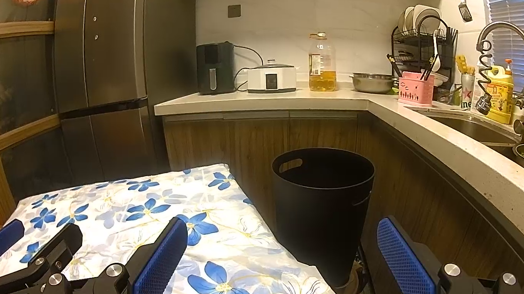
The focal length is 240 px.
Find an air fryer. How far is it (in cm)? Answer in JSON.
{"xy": [214, 69], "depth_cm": 123.1}
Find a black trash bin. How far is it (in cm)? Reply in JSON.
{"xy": [322, 204], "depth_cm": 41.6}
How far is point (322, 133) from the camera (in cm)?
103.6
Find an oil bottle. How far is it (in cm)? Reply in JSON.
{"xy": [322, 63], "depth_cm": 124.3}
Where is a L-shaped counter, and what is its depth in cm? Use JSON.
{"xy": [437, 134], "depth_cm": 42.2}
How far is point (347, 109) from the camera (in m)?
0.975
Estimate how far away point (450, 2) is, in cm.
88.4
